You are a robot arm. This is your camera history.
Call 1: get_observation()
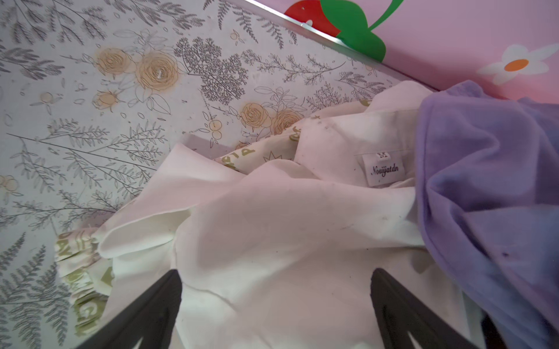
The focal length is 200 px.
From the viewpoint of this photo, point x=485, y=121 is 0.119m away.
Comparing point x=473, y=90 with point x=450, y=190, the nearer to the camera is point x=450, y=190.
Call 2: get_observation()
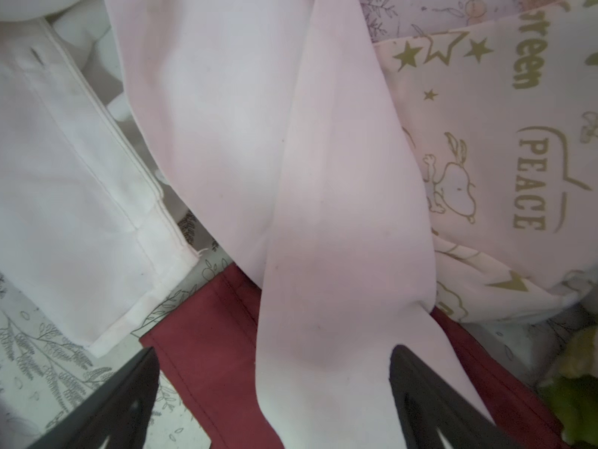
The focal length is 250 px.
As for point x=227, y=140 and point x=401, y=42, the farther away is point x=401, y=42.
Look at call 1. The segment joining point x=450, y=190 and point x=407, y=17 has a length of 0.212m.
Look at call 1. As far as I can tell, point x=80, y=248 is 0.151m from the camera.
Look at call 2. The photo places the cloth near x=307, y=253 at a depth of 0.128m.
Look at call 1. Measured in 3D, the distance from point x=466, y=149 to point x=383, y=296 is 0.099m.
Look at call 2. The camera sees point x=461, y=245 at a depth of 0.142m.
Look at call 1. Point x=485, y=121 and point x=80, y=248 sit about 0.293m from each other.
